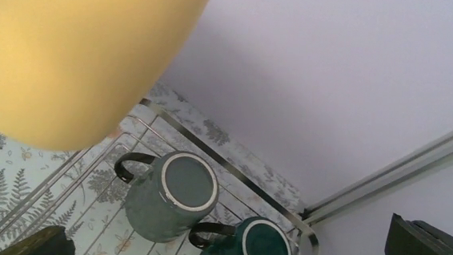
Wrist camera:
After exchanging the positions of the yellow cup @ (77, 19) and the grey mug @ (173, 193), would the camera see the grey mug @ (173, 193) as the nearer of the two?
Yes.
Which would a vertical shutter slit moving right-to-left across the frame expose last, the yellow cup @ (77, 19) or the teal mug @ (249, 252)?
The yellow cup.
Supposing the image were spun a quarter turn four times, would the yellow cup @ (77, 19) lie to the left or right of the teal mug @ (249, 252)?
Left.
